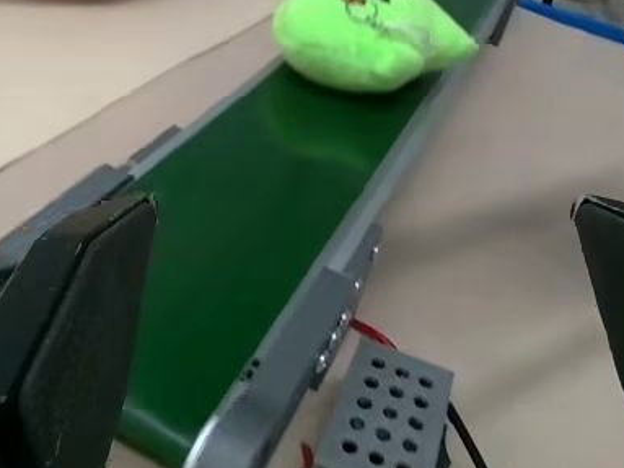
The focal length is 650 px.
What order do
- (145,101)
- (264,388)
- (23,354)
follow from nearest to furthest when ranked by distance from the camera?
(23,354)
(264,388)
(145,101)

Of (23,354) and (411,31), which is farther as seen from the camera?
(411,31)

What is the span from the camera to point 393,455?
0.679 feet

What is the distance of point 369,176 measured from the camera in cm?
26.8

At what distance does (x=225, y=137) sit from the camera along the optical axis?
0.28m

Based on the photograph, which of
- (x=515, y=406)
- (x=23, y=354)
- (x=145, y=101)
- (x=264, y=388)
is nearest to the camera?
(x=23, y=354)

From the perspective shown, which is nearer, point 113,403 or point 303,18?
point 113,403

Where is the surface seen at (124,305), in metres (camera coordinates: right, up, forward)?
(-0.025, -0.009, 0.087)

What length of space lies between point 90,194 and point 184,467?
10.6 centimetres

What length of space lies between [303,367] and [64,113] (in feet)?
0.82

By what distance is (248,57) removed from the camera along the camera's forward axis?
0.45m

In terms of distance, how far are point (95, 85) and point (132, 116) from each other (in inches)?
1.64

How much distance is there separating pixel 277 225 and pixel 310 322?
0.05 meters

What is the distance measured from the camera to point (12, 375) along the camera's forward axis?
2.36 inches

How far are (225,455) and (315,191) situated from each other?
12.0 cm

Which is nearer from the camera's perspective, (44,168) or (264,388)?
(264,388)

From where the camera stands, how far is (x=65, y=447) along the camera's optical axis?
68 mm

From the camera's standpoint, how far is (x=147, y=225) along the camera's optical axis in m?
0.10

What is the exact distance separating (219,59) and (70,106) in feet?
0.38

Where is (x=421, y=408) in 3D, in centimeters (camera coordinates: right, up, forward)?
(3.6, -5.8, 22.0)

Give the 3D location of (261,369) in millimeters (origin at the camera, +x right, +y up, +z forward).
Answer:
(-14, -37, 183)

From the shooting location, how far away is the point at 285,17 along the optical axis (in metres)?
0.32

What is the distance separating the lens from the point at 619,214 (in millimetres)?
91
